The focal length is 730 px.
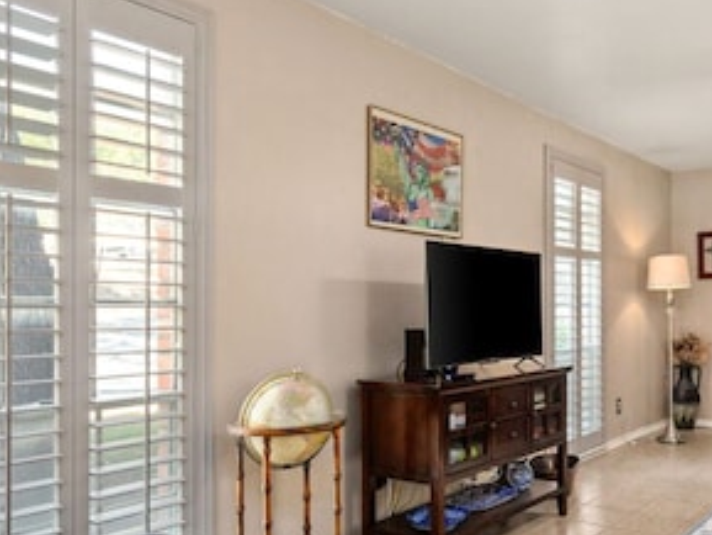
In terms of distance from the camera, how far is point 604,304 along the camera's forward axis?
18.4 ft

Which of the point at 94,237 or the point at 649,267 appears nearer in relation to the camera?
the point at 94,237

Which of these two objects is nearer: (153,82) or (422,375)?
(153,82)

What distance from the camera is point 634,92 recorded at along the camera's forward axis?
4.41m

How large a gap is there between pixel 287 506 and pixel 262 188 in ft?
4.49

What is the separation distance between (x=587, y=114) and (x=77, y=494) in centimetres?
392

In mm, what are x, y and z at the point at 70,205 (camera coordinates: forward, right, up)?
(2669, -889, 189)

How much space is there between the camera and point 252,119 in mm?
3221

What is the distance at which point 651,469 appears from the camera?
16.2 ft

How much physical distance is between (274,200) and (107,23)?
0.87 m

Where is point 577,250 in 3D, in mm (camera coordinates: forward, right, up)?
(5275, 1671, 133)

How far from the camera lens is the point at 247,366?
10.2 feet

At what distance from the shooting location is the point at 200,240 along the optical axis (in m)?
2.99

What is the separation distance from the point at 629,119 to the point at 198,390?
3641mm

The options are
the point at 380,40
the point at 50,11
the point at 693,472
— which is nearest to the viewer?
the point at 50,11

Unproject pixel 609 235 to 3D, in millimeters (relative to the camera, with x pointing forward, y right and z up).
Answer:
(5777, 2107, 273)

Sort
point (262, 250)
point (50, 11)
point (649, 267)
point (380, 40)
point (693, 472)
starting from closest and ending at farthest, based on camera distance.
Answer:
point (50, 11) < point (262, 250) < point (380, 40) < point (693, 472) < point (649, 267)

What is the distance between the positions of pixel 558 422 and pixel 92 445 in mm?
2453

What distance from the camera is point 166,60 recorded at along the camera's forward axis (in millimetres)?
2962

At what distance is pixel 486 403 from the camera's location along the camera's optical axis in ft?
11.5

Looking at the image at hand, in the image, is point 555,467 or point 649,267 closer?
point 555,467

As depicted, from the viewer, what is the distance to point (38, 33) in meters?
2.64

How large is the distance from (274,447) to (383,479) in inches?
34.3
